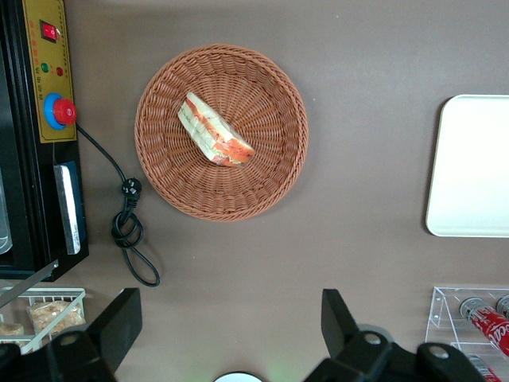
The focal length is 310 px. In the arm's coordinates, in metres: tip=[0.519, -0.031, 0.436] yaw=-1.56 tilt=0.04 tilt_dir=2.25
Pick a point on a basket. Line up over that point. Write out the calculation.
Basket: pixel (262, 183)
Where the gripper would land: (255, 180)
Error right in the picture ≈ 0.014 m
Error up in the picture ≈ -0.004 m
Picture right, in the arm's axes = (cos(yaw), sin(yaw)) = (cos(-1.56), sin(-1.56)) = (0.011, -1.000)
Picture up, in the arm's axes = (-sin(yaw), cos(yaw)) = (1.000, 0.011)
Move = error right * picture right + error up * picture up = 0.014 * (0.011, -1.000) + (-0.004) * (1.000, 0.011) = (-0.004, -0.014) m
Target = tip + move = (0.519, -0.031) + (-0.004, -0.014) = (0.515, -0.045) m
Distance to move = sqrt((-0.004)^2 + (-0.014)^2) = 0.015 m
Lined up before moving (within 0.02 m)? 0.015 < 0.02, so yes
